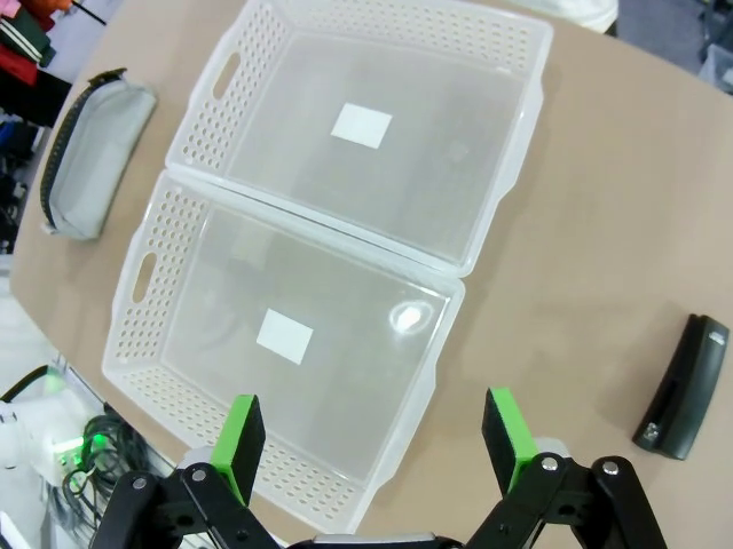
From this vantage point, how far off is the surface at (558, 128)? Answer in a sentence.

That's 0.319 m.

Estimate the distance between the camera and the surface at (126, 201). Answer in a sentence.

It's roughly 0.454 m from the lens.

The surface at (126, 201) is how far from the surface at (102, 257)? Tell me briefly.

Best guess: 0.080 m.

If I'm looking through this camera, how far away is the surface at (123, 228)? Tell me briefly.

About 0.452 m.

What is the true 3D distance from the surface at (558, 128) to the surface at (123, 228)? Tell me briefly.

About 0.492 m apart.

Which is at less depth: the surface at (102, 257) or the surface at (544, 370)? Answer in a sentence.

It looks like the surface at (544, 370) is nearer.

